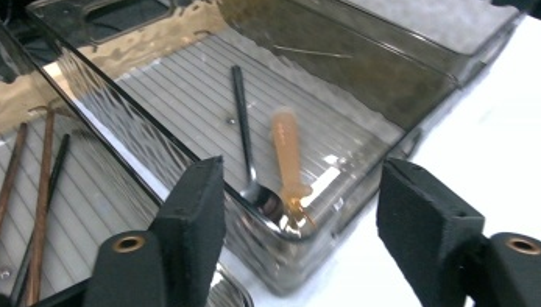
(1) depth of the dark spoon @ [247, 142]
Solution: approx. 26.2 cm
(2) For pixel [181, 31] and the blurred orange-brown spoon @ [287, 156], whose distance to the camera is larger?
Solution: pixel [181, 31]
(3) Distance from camera: which is greater, pixel [498, 212] or pixel [381, 8]?
Solution: pixel [381, 8]
(4) Is pixel [184, 109] more distant from the camera than 40 cm? True or false?
Solution: false
(5) Let me know the depth of pixel [261, 92].
Solution: approx. 30.4 cm
(6) What's the camera depth reading for pixel [360, 162]?
Solution: approx. 25.7 cm
(7) Estimate the distance from the camera to pixel [247, 187].
Solution: approx. 23.4 cm
